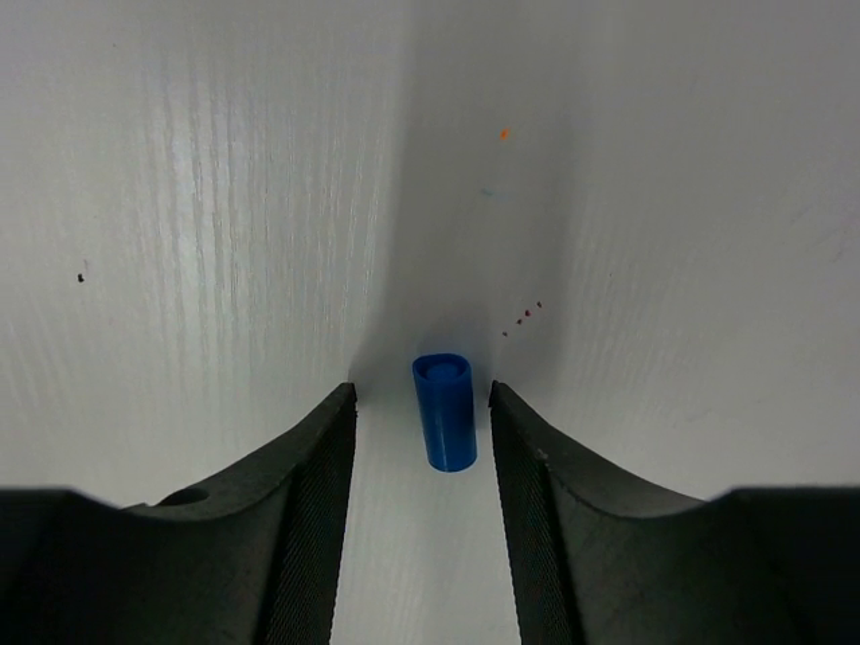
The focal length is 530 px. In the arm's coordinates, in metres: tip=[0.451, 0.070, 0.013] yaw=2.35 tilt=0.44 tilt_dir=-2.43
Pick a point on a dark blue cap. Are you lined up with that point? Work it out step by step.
Dark blue cap: pixel (445, 410)
Going straight down, the gripper lands at: (420, 397)
Gap right in the image: about 0.006 m
Gap up in the image: about 0.001 m
Image right, in the arm's axes = (cos(yaw), sin(yaw)) = (cos(2.35), sin(2.35)) = (-0.703, 0.711)
Image up, in the arm's axes = (-sin(yaw), cos(yaw)) = (-0.711, -0.703)
Move = gap right * image right + gap up * image up = 0.006 * (-0.703, 0.711) + 0.001 * (-0.711, -0.703) = (-0.005, 0.004) m
Target = tip + move = (0.451, 0.070) + (-0.005, 0.004) = (0.446, 0.074) m
Length of the move = sqrt((-0.005)^2 + 0.004^2) = 0.006 m
Lined up (within 0.02 m)? 0.006 < 0.02, so yes
